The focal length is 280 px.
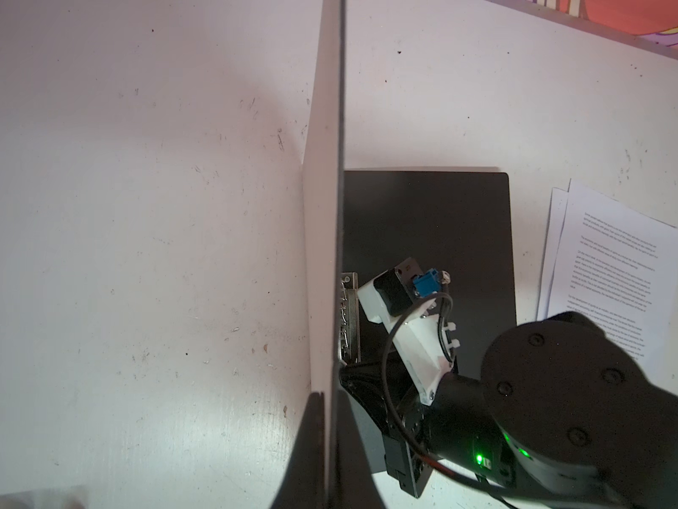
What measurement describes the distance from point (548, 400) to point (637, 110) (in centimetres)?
53.6

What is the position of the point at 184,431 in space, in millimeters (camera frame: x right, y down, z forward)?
(-146, 154, 259)

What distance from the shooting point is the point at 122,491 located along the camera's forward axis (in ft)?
0.80

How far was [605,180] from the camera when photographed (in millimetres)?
423

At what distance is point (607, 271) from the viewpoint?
0.42 metres

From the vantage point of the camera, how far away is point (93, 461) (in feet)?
0.78

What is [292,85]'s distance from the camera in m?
0.30

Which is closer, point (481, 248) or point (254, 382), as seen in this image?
point (254, 382)

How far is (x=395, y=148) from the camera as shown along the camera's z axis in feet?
1.08

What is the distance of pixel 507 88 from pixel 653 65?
0.28m

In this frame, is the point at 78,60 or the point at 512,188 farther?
the point at 512,188

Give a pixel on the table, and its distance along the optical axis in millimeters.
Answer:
(87, 221), 239 millimeters

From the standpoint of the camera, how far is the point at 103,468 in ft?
0.79

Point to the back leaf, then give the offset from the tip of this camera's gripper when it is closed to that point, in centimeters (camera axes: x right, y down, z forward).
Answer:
[426,221], offset (10.8, -8.6, 24.3)

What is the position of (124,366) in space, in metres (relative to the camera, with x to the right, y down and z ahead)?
(-0.195, 0.095, 0.246)

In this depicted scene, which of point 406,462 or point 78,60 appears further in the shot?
point 78,60

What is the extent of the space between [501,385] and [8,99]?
0.41 m

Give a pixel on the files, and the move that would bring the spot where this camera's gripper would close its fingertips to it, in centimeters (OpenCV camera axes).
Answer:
(616,272), offset (39.1, -2.6, 33.0)

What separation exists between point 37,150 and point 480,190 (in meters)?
0.45

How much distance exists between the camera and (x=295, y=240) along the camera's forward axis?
0.29 meters
